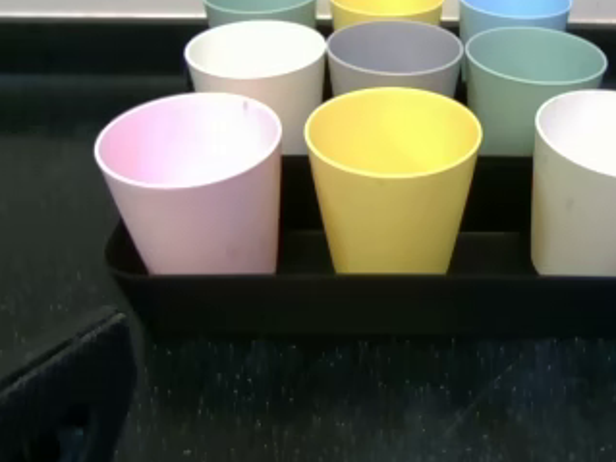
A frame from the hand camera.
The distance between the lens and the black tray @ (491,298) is 28.2 cm.
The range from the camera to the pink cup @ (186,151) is 29.7 cm.
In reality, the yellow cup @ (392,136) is 6.7 cm wide.
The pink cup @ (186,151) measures 6.9 cm across.
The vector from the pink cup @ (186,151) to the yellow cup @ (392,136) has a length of 10.0 cm.
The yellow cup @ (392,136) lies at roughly 31.6 cm from the camera.
